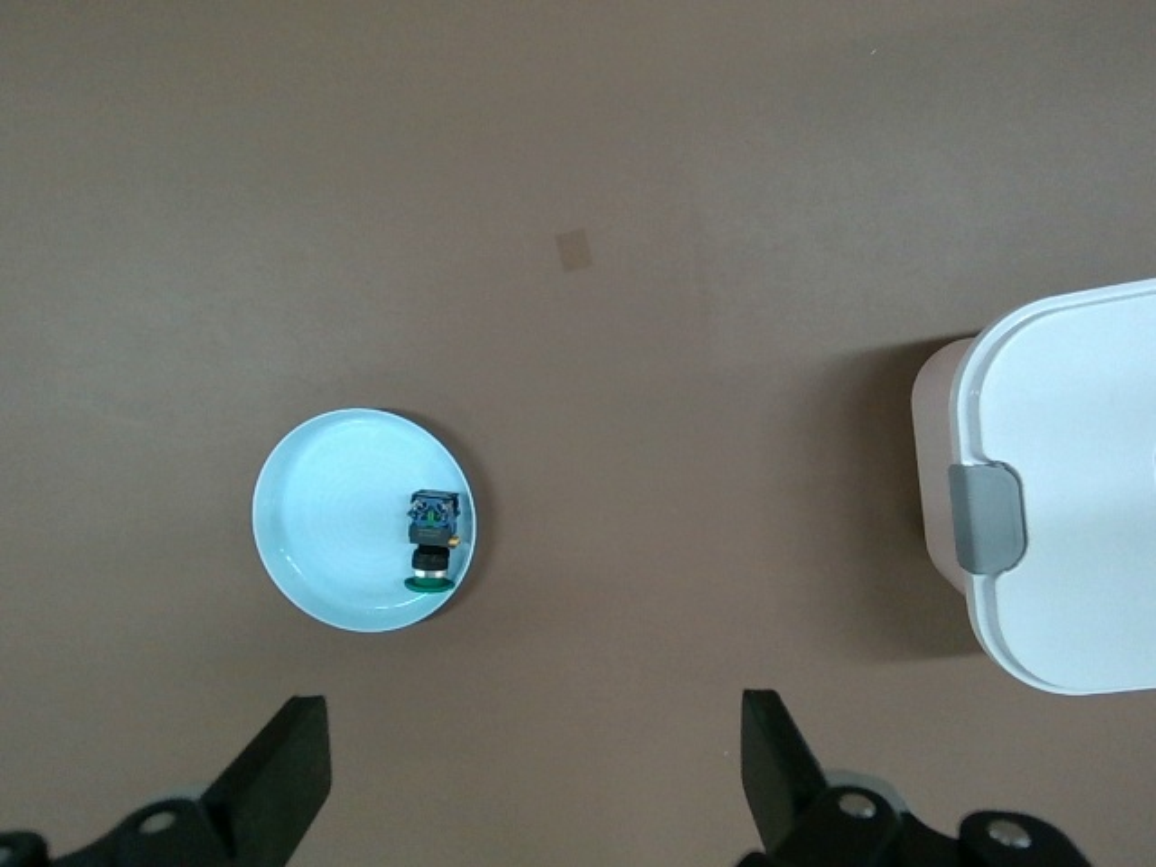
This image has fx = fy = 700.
Before I do anything, I need to know how wide the blue plate is. No need to be exact. Reply in plain English.

My estimate is 18 centimeters.

